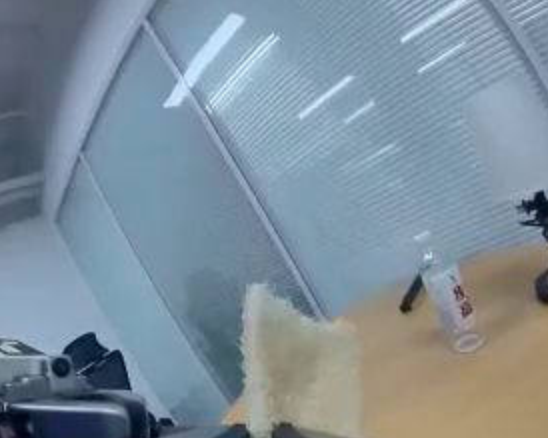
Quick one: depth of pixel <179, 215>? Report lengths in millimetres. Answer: 1611mm
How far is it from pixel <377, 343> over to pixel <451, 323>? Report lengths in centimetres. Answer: 26.2cm
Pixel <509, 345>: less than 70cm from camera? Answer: yes
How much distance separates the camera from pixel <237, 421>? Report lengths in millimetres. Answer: 649mm
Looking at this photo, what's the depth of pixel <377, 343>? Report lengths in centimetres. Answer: 68.2cm
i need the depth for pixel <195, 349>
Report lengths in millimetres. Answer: 1904mm
